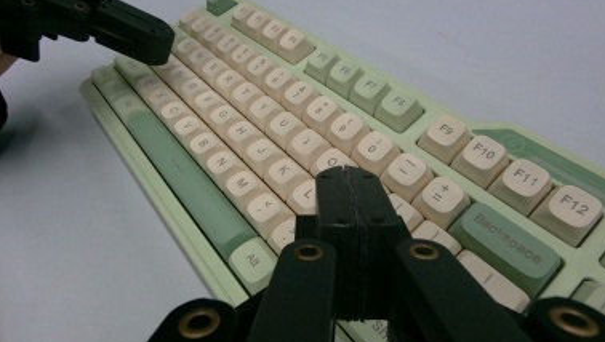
Of the two, the spot at pixel [551, 266] and the spot at pixel [125, 333], which one is farther back?
the spot at pixel [125, 333]

Give me the range from the camera to the Backspace key at [506, 237]. Use centimeters. Round it.
approx. 13 centimeters

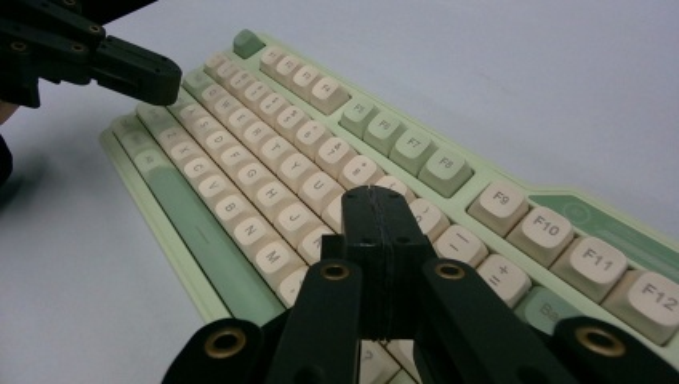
Of the two, the spot at pixel [301, 192] and the spot at pixel [241, 112], which one is farther back?
the spot at pixel [241, 112]

Give me the range from the camera to the keyboard at [265, 151]. Use centimeters. Round it.
approx. 19 centimeters

